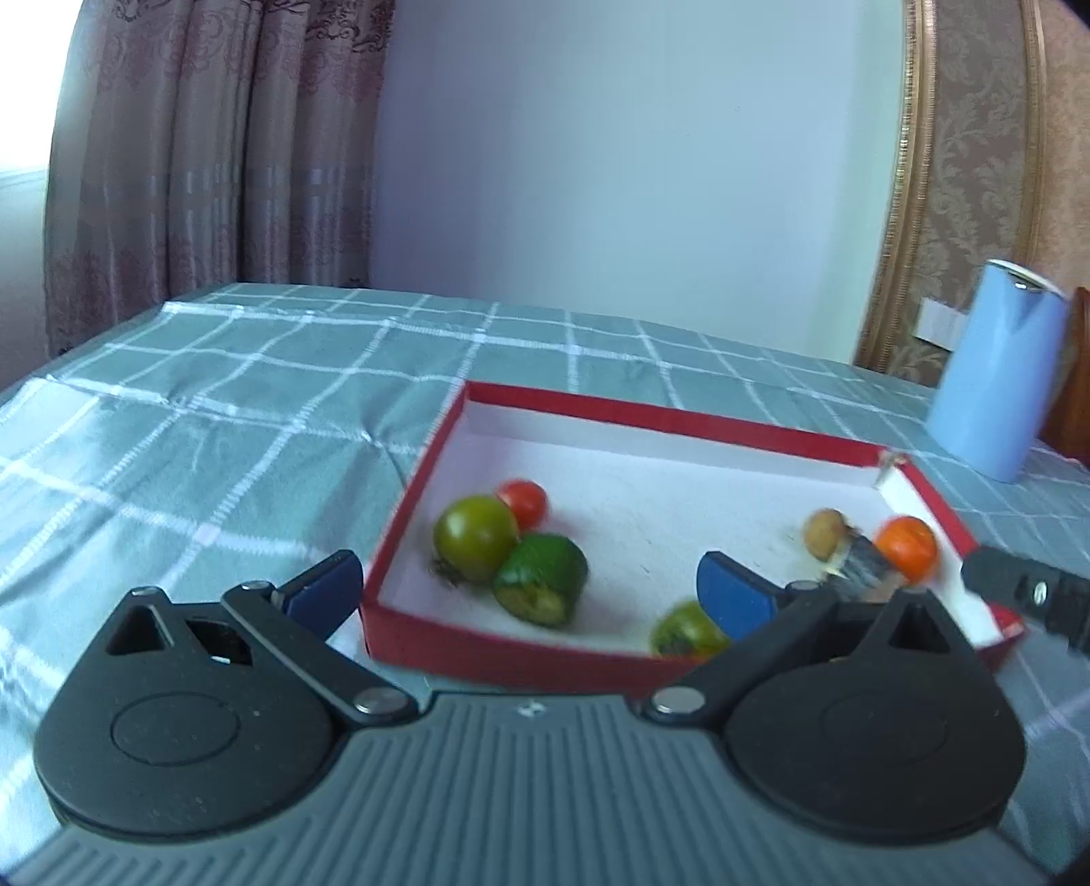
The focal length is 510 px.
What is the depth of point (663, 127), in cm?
93.8
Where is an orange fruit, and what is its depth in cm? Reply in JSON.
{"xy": [906, 542], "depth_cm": 21.7}
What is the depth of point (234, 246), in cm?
82.5
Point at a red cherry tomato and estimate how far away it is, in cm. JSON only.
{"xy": [524, 496], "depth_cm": 23.3}
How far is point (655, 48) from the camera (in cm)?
86.1
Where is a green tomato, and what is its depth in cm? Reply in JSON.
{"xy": [475, 536], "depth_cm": 19.4}
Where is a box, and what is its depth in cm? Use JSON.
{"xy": [648, 487], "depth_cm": 28.8}
